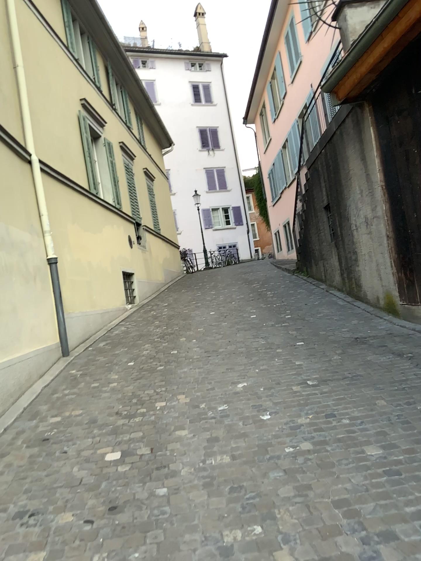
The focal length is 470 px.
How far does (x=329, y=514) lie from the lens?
2.28 m

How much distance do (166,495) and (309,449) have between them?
95cm

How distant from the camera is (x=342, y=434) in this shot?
3.15m

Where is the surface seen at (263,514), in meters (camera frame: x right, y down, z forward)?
(0.26, 1.19, 2.35)

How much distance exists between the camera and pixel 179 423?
3.69 meters

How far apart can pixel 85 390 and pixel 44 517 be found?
7.43 feet

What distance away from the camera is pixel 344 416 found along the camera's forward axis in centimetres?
344

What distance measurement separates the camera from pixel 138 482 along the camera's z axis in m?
2.84

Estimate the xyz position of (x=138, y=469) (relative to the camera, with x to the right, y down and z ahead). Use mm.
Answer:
(-471, 1223, 3010)

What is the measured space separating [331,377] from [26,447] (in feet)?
8.83

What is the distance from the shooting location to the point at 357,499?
7.81 feet

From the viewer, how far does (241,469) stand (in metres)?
2.85

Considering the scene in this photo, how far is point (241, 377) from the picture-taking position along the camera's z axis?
4719 millimetres

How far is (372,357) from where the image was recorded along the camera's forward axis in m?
4.88

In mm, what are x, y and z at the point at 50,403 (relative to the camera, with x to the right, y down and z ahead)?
(-1550, 1198, 4508)
